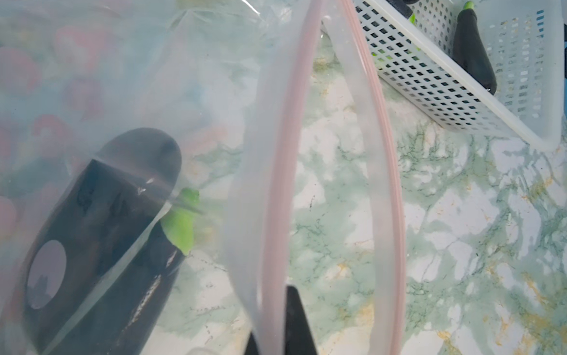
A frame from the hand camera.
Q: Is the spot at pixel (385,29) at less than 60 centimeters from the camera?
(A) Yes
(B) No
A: (A) Yes
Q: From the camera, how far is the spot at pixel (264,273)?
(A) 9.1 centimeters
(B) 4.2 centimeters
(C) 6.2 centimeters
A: (A) 9.1 centimeters
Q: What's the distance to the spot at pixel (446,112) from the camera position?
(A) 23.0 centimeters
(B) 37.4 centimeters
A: (B) 37.4 centimeters
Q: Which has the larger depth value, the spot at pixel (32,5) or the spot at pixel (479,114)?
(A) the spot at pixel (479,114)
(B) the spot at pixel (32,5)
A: (A) the spot at pixel (479,114)
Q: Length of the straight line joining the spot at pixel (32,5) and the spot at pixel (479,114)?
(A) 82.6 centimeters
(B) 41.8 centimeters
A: (B) 41.8 centimeters
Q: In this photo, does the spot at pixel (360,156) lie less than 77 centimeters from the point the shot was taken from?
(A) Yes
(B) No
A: (A) Yes
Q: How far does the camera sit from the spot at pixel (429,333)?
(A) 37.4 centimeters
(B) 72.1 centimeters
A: (A) 37.4 centimeters
